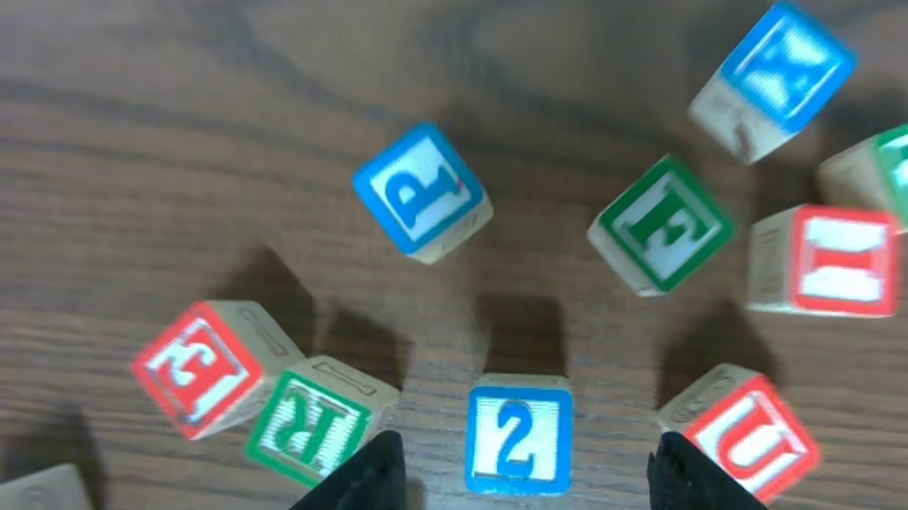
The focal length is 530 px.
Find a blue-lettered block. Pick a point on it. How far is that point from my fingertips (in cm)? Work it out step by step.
Where the fingertips would meet: pixel (518, 463), depth ~ 9.5 cm
Blue-lettered block: pixel (522, 405), depth ~ 14.9 cm
Ahead = object depth - fingertip depth = 14.9 - 9.5 = 5.4 cm
Right of the fingertips ~ 0.1 cm
Down from the fingertips ~ 0.3 cm
Distance = sqrt(ahead**2 + right**2 + down**2) = sqrt(5.4**2 + 0.1**2 + 0.3**2) = 5.4 cm
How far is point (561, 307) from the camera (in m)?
0.181
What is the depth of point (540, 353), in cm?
18.1
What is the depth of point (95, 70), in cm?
19.0
